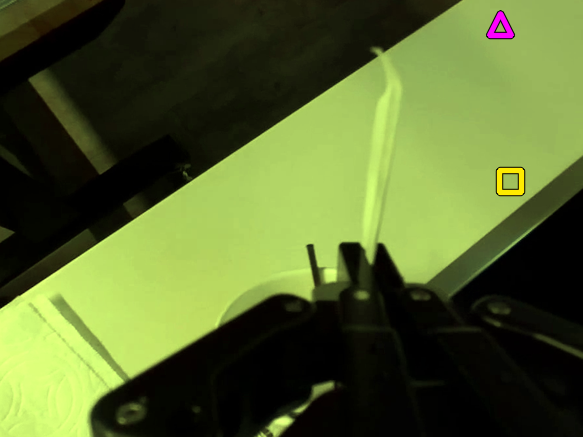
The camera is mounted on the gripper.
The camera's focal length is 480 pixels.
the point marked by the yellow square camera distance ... 36.1 cm.
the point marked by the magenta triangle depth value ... 38.8 cm.
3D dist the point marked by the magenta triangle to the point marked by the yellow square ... 12.9 cm.
